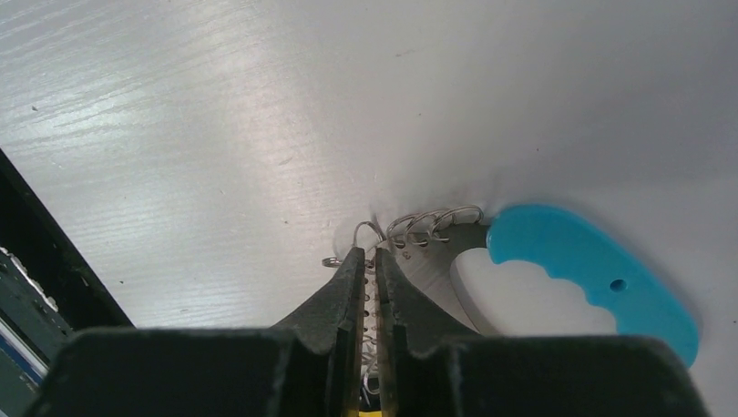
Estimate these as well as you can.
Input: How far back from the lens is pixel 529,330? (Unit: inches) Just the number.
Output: 7.4
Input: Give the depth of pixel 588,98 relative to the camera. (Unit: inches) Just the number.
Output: 5.3
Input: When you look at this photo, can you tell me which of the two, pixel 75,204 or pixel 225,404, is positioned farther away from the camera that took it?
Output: pixel 75,204
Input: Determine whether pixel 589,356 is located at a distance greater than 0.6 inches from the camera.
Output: yes
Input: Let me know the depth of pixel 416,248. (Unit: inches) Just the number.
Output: 6.8
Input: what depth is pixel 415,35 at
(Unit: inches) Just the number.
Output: 5.2
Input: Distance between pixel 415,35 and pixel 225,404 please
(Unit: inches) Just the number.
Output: 5.1
